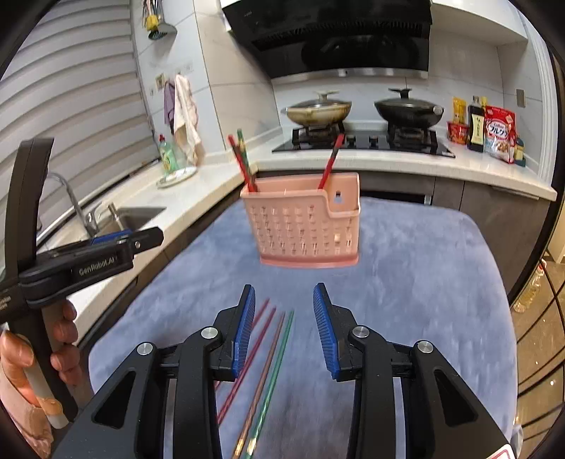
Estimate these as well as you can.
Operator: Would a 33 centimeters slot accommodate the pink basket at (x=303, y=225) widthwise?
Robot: Yep
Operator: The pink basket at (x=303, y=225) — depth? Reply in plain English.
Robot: I'd estimate 34.4 centimeters.
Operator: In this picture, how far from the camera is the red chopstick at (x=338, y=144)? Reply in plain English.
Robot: Approximately 31.6 centimeters.
